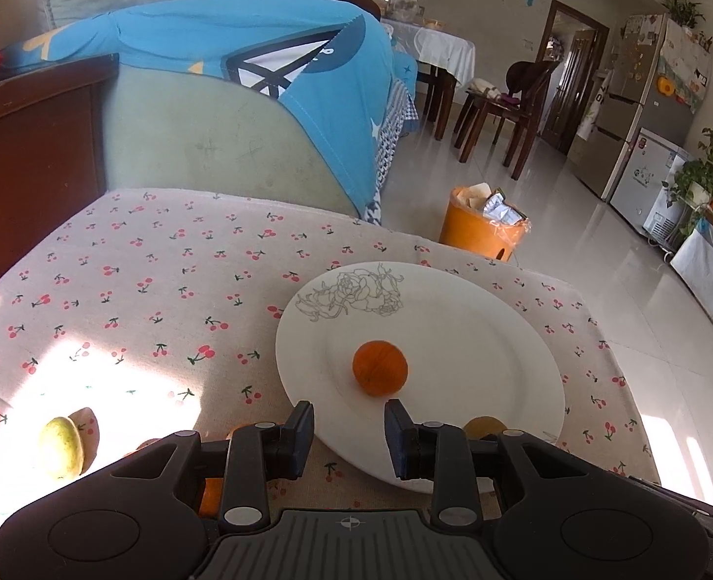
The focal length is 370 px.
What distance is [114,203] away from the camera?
342mm

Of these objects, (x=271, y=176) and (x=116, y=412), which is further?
(x=271, y=176)

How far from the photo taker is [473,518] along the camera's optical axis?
0.06 metres

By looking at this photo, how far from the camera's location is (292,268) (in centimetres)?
31.4

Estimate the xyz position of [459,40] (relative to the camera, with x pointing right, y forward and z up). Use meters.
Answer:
(0.659, 1.915, 1.630)

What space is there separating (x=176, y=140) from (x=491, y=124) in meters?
3.31

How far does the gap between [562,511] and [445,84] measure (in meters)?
2.64

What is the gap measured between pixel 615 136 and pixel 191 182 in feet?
10.62

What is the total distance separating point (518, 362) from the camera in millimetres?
258

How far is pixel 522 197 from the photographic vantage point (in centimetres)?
181.3

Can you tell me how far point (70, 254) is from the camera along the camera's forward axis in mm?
263

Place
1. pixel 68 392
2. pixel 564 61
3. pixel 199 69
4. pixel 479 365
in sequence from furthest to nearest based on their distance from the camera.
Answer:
pixel 564 61 > pixel 199 69 > pixel 479 365 > pixel 68 392

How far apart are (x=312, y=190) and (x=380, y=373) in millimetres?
229

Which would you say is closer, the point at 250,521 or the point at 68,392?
the point at 250,521

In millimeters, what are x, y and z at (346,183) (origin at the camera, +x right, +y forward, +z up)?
(-10, 364, 109)

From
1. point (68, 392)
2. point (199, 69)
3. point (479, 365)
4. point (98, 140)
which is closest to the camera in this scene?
point (68, 392)

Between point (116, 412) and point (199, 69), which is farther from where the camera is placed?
point (199, 69)

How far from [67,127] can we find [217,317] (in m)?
0.28

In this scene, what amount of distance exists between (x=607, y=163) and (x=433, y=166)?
1819 mm

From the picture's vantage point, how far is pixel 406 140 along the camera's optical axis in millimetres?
2157

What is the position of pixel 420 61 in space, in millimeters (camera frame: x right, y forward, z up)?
(415, 2043, 1499)

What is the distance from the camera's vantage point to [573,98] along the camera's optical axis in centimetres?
372.2

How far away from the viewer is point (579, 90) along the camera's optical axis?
3574mm
